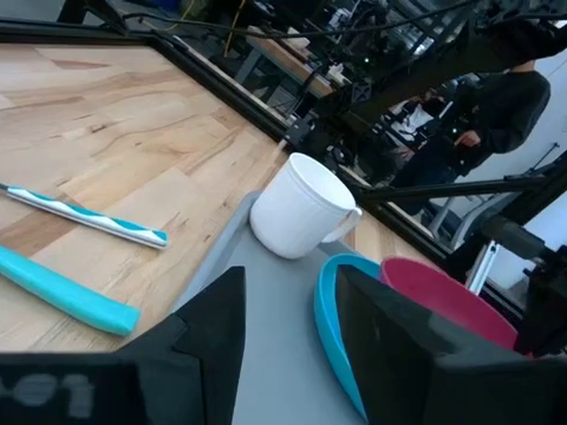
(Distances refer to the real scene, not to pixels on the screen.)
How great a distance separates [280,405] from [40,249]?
0.649 feet

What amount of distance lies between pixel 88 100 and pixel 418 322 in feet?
1.48

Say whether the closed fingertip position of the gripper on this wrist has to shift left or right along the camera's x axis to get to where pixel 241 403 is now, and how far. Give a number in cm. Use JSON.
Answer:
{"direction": "left", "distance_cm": 3.2}

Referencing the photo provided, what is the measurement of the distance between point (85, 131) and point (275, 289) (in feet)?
0.81

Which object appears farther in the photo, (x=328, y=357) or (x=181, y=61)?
(x=181, y=61)

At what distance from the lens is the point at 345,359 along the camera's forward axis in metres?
0.31

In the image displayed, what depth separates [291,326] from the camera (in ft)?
1.14

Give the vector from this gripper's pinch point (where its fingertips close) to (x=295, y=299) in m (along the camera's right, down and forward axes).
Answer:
(0.008, 0.066, 0.272)

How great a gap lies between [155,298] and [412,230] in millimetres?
631

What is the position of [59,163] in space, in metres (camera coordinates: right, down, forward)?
(-0.192, -0.042, 0.315)

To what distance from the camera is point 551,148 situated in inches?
145.40

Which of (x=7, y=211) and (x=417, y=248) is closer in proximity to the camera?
(x=7, y=211)

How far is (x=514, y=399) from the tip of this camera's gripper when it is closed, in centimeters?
6.9

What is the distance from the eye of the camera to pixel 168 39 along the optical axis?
2.417ft

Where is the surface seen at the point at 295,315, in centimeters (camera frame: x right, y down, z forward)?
(1.1, 9.8, 36.2)

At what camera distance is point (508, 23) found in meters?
0.48

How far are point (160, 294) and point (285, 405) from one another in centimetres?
12.2

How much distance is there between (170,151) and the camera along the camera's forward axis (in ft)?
1.47

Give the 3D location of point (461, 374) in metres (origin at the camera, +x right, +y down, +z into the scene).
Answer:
(0.025, 0.023, 0.055)

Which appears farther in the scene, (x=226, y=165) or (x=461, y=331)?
(x=226, y=165)

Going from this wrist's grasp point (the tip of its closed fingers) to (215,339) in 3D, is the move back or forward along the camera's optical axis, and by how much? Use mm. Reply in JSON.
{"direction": "back", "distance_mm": 46}

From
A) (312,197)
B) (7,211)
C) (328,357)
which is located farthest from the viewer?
(312,197)

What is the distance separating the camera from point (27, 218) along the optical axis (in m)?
0.25

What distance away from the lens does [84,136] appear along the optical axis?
1.204 ft

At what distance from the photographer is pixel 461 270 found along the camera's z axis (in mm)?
750

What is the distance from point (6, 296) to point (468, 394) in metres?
0.24

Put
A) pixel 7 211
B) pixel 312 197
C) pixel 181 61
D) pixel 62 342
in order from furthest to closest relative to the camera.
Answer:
1. pixel 181 61
2. pixel 312 197
3. pixel 7 211
4. pixel 62 342
